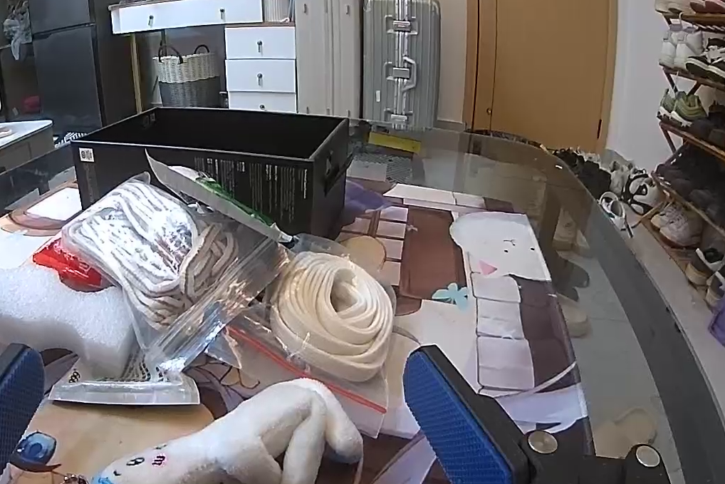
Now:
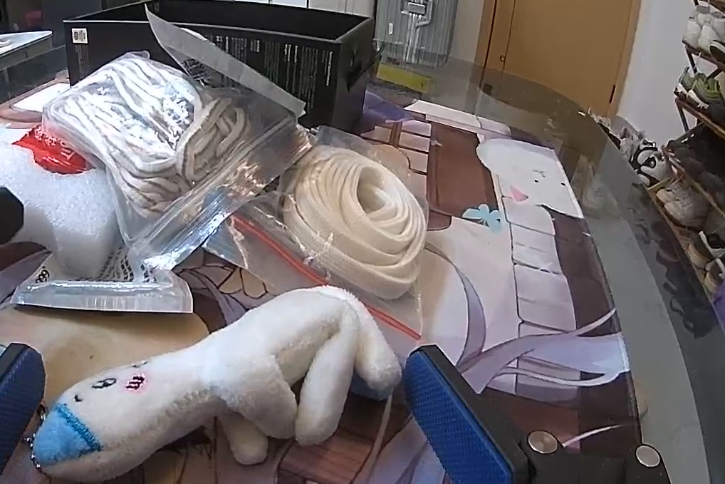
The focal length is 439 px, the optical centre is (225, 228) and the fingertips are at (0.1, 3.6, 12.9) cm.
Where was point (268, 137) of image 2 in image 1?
[253, 257]
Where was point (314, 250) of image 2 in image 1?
[294, 348]
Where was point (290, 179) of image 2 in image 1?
[274, 291]
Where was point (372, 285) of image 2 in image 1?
[345, 372]
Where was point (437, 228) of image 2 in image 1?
[407, 312]
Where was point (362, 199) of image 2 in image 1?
[336, 298]
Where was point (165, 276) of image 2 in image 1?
[176, 376]
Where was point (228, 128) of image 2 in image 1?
[220, 251]
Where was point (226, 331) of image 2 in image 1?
[225, 419]
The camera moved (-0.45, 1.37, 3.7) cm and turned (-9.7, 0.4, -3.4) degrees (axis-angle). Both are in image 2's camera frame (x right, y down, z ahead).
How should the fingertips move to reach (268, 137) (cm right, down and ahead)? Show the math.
Same point in image 1: (253, 257)
Lens distortion: small
With the camera's turn undone = (253, 257) rotated by (9.7, -0.4, 3.4) degrees = (250, 184)
Parallax in y = 184 − 137 = 47 px
Pixels from centre = 184 − 228 = -44 px
Depth = (focal length × move down − pixels from centre × move ahead) / parallax = (439 × 1.37 − (-44) × 3.7) / 47 = (601.43 − (-162.8)) / 47 = 764.23 / 47 = 16.3 cm
Right of the camera = (x − centre x) × depth / focal length = (268 − 225) × 16.3 / 439 = 1.6 cm
Down from the camera = (y − centre y) × depth / focal length = (137 − 228) × 16.3 / 439 = -3.4 cm
Offset = (right, down, depth) − fingertips = (1.6, -3.4, 16.3) − (0.1, 3.6, 12.9) = (1.5, -7.0, 3.4) cm
Between the fingers? no
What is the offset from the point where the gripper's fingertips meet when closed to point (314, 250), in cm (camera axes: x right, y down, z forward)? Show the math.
Same point in image 1: (294, 348)
Lens distortion: small
With the camera's turn undone = (294, 348) rotated by (9.7, -0.4, 3.4) degrees = (284, 275)
Parallax in x = 284 − 314 = -30 px
Pixels from centre = 284 − 225 = 59 px
Depth = (focal length × move right − pixels from centre × move ahead) / parallax = (439 × (-0.45) − 59 × 3.7) / (-30) = (-197.55 − 218.3) / (-30) = -415.85 / (-30) = 13.9 cm
Right of the camera = (x − centre x) × depth / focal length = (314 − 225) × 13.9 / 439 = 2.8 cm
Down from the camera = (y − centre y) × depth / focal length = (250 − 228) × 13.9 / 439 = 0.7 cm
Offset = (right, down, depth) − fingertips = (2.8, 0.7, 13.9) − (0.1, 3.6, 12.9) = (2.7, -2.9, 1.0) cm
Between the fingers? no
